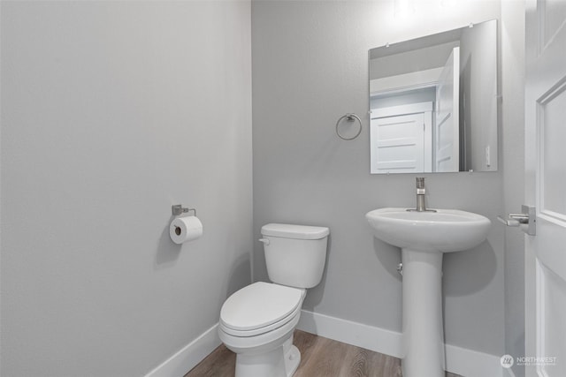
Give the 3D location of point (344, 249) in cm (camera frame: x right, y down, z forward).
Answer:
(39, 39, 169)

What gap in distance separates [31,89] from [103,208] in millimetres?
457

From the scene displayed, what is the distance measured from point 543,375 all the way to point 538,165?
499mm

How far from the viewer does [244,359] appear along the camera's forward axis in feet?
4.00

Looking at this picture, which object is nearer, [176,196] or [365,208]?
[176,196]

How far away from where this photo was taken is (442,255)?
1313 mm

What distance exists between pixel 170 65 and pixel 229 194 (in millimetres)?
809

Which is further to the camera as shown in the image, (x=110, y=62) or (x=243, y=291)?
(x=243, y=291)

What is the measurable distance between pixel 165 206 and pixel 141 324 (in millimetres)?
543

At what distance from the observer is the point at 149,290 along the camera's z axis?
4.05 ft

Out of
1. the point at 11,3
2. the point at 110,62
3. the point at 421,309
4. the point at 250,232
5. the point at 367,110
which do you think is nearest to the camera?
the point at 11,3

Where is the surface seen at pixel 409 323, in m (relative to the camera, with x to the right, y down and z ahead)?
(0.62, 0.66, 1.29)

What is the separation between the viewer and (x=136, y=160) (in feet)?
3.87

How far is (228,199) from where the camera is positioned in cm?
174

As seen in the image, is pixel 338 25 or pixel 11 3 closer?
pixel 11 3

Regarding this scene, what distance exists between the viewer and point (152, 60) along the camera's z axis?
4.05ft

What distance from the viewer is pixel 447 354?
4.67 feet

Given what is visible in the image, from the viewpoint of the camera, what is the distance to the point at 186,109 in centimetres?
142

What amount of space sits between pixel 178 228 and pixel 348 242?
3.31 ft

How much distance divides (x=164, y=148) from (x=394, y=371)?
166 centimetres

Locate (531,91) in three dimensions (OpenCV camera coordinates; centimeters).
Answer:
(65, -26, 70)

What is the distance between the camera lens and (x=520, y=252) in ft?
3.59

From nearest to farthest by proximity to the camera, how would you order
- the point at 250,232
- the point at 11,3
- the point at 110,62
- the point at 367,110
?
the point at 11,3 → the point at 110,62 → the point at 367,110 → the point at 250,232
